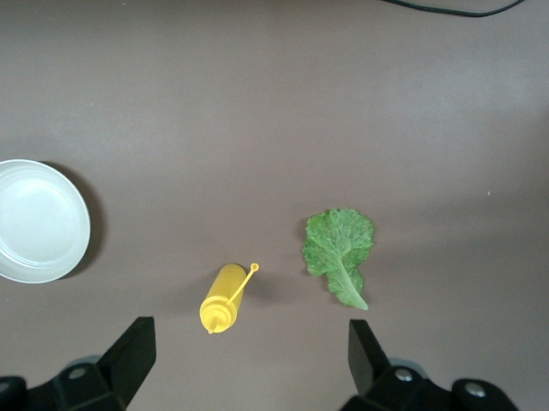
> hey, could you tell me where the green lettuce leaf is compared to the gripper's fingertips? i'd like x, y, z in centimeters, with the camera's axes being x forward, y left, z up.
[36.7, -10.9, 0.0]
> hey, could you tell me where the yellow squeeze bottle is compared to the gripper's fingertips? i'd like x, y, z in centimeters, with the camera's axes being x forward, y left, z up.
[24.6, 5.9, -6.5]
